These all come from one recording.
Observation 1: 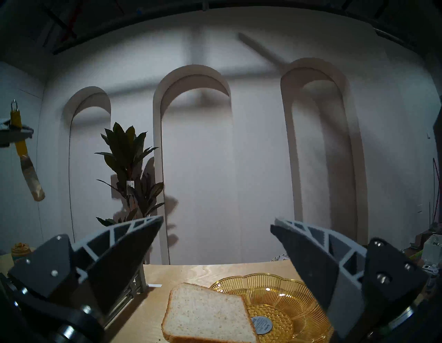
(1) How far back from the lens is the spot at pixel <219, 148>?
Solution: 5.8 ft
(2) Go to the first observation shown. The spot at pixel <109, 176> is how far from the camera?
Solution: 5.9 ft
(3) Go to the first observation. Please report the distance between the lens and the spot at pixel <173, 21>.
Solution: 5.6 ft
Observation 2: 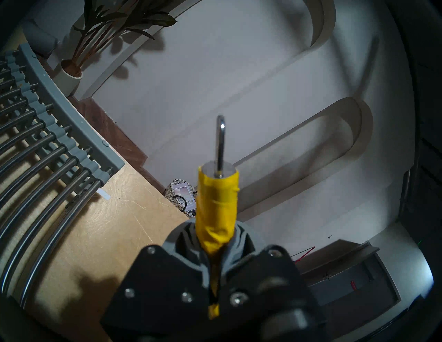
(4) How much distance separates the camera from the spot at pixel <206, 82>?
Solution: 4.6 ft
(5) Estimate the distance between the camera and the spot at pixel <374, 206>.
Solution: 8.1 ft
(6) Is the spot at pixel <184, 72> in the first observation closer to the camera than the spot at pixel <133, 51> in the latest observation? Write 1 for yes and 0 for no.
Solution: 0
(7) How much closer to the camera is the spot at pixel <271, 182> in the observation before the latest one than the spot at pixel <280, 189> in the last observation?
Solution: 1.7 ft
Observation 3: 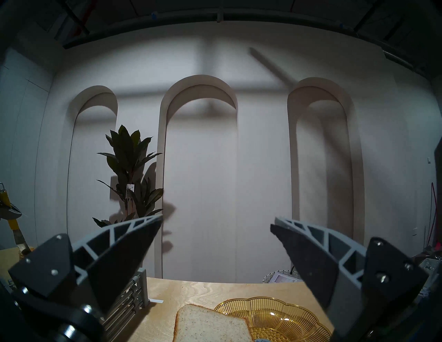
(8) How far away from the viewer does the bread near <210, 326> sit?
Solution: 0.8 ft
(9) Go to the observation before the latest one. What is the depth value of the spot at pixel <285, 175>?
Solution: 6.5 ft
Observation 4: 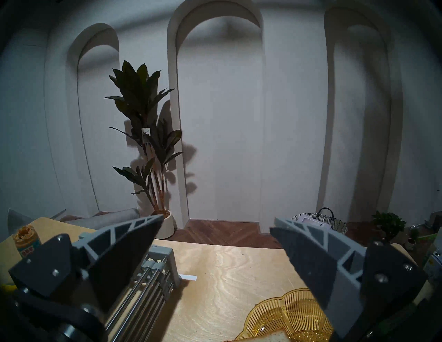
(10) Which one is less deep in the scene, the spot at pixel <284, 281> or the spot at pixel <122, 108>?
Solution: the spot at pixel <284, 281>
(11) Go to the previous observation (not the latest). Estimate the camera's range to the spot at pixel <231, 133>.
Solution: 5.9 ft
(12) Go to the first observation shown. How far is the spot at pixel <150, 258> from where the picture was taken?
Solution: 5.1 ft
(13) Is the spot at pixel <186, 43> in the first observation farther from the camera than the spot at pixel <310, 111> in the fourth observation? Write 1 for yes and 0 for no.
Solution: 1
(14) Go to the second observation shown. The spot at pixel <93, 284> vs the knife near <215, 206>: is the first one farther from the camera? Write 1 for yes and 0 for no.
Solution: 1
